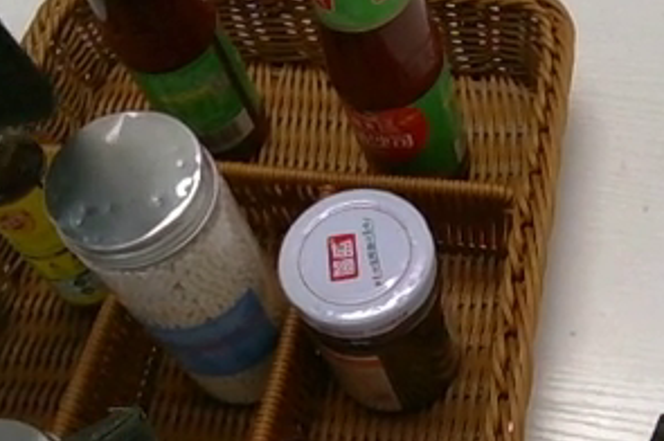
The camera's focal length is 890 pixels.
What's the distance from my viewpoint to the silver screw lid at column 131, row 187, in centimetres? 29.7 cm
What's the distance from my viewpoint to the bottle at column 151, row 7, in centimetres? 38.1 cm
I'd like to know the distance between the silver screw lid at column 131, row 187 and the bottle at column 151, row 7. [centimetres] 12.7 cm
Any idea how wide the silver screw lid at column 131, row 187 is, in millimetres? 56 mm
